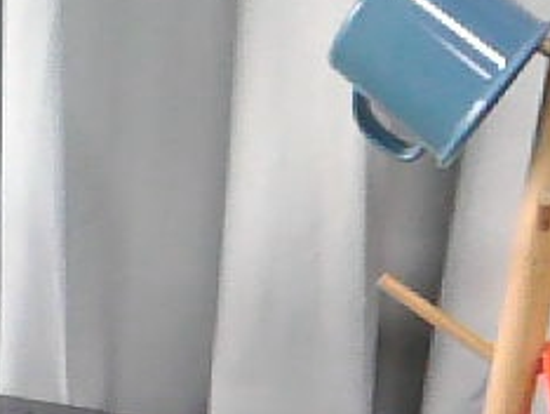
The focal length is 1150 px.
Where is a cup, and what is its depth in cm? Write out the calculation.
Position in the image: (433, 43)
Opposite edges: (355, 2), (493, 105)
Size in the image = √((493 - 355)² + (105 - 2)²) = 172 px
Actual size ≈ 6.9 cm
Depth = focal length × actual size / size in the image = 1150 × 6.9 / 172 = 46.1 cm
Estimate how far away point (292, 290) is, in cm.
68.4
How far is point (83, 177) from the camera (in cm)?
66.7
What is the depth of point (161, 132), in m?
0.679
